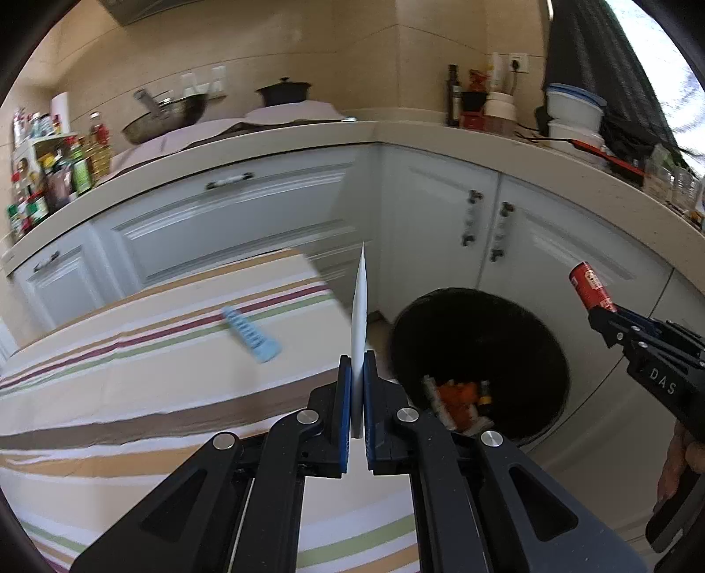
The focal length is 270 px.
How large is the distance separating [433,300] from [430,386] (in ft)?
0.496

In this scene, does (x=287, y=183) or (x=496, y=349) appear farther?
(x=287, y=183)

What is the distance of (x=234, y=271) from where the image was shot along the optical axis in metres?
0.369

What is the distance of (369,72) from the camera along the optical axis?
28.91 inches

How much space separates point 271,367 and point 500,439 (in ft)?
0.687

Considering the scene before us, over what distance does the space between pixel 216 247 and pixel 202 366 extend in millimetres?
497

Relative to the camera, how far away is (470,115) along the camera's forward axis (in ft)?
2.442

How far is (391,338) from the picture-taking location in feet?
1.163

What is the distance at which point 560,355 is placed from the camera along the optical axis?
12.17 inches

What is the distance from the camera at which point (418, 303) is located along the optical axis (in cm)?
40.5

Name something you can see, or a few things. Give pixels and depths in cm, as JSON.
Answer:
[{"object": "thin white wrapper", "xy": [360, 308], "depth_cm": 13.1}, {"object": "black bin", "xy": [541, 336], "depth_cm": 35.5}, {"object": "blue packet", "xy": [250, 336], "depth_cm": 25.5}, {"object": "striped table", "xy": [131, 375], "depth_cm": 21.2}]

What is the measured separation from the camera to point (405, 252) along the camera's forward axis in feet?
2.526

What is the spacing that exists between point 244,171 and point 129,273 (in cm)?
41.5

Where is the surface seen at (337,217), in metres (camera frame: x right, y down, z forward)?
(-0.054, -0.229, 0.764)

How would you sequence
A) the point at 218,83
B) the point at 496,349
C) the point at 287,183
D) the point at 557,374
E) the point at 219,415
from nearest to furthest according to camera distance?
the point at 219,415
the point at 557,374
the point at 496,349
the point at 287,183
the point at 218,83

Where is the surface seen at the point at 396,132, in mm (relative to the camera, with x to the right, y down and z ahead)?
(99, -407, 578)

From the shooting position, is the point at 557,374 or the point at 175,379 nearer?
the point at 175,379

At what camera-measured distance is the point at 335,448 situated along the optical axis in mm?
69
